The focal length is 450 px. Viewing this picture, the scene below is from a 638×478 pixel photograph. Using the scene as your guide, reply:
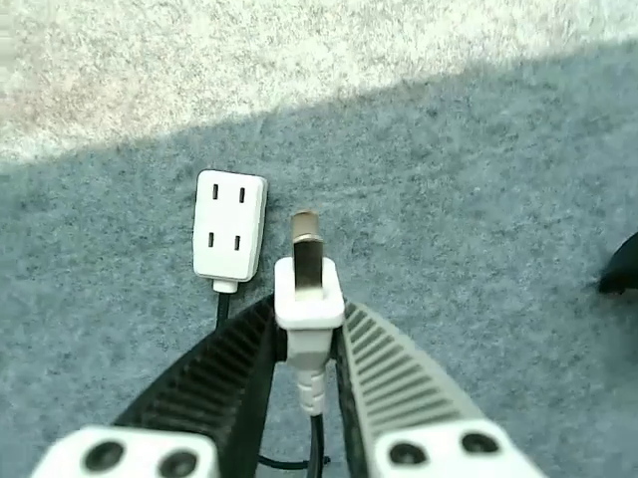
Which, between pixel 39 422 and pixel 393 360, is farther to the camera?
pixel 39 422

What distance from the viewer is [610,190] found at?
0.784ft

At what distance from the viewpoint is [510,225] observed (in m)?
0.24

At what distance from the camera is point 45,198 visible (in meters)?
0.22

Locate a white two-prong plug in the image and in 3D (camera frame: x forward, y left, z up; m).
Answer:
[308, 300], at (0.114, 0.003, -0.015)

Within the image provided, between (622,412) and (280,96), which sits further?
(622,412)

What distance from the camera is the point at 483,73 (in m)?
0.23

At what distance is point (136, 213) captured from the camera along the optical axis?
0.724 ft

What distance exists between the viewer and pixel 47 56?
8.28 inches

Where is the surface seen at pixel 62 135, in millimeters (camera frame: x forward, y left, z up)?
(215, 122, 49)

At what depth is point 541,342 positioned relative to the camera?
0.801ft

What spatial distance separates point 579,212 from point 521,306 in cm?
5.8

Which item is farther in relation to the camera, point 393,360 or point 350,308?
point 350,308

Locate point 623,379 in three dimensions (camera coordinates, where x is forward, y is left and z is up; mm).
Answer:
(250, -169, -78)

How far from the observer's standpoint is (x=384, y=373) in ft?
0.31

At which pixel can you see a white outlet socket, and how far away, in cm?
[229,225], 20.5 cm

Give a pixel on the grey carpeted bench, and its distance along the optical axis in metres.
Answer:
(478,198), 0.234 metres

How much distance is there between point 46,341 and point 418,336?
0.19m

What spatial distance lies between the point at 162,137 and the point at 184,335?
99 millimetres

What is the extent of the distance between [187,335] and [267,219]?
0.07m
